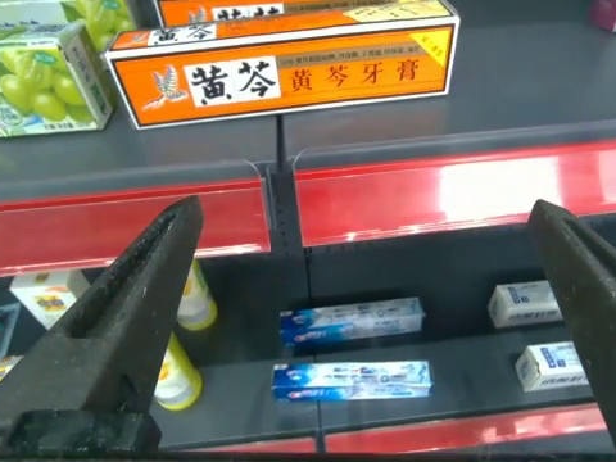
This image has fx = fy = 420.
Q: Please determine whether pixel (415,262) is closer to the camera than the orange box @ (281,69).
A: no
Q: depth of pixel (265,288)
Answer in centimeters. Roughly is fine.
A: about 69 cm
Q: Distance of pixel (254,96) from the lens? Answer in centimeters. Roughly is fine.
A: about 25 cm
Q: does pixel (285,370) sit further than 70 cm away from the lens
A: no
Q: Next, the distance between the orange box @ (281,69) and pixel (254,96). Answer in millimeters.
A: about 23 mm
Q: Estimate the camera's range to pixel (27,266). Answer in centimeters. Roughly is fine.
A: about 24 cm
